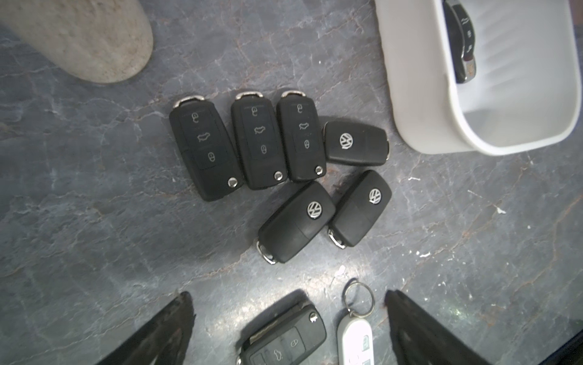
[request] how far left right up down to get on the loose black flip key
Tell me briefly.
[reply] 0.2 inches left and 2.9 inches down.
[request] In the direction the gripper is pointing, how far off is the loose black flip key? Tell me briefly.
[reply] Looks like 1.0 inches.
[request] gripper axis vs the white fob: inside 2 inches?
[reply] no
